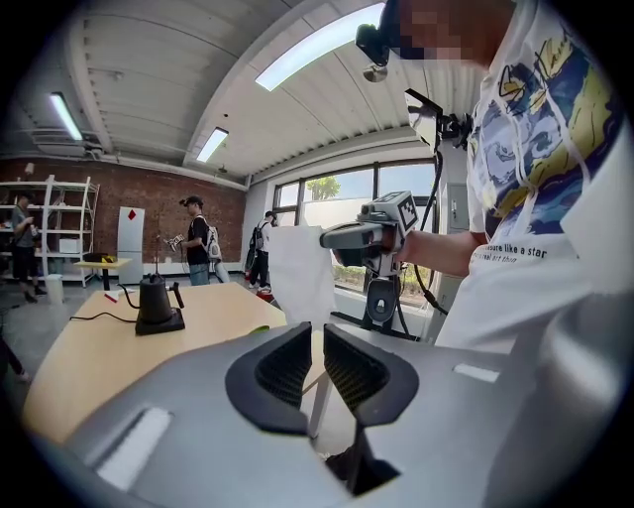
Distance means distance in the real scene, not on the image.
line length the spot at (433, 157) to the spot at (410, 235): 2.52 m.
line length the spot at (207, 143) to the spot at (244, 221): 2.67 m.
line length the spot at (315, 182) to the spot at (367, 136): 1.40 m.
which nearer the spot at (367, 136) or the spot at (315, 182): The spot at (367, 136).
